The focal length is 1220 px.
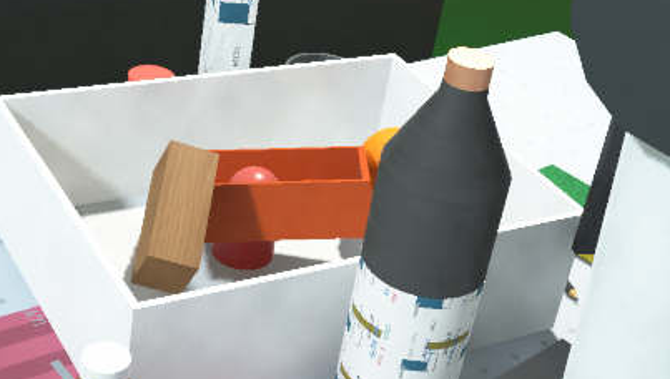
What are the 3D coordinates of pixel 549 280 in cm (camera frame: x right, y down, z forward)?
(18.0, 7.6, 102.3)

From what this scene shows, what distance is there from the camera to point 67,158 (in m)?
1.07

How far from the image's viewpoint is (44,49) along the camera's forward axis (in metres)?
1.42

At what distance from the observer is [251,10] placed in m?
1.15

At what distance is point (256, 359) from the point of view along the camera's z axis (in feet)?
2.92

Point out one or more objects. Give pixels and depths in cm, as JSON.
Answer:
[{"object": "tray", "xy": [291, 200], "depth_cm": 95.8}, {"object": "block", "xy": [175, 218], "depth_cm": 87.8}]

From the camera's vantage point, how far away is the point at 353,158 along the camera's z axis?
1067 mm

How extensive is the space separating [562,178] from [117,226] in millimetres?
450

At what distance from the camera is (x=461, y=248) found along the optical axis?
790 mm

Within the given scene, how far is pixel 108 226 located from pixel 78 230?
0.21 m

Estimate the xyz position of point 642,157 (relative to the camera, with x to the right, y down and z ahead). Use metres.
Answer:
(0.103, -0.011, 0.408)

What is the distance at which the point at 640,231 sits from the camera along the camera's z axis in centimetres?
41.2

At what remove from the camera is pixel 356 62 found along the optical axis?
3.884 ft
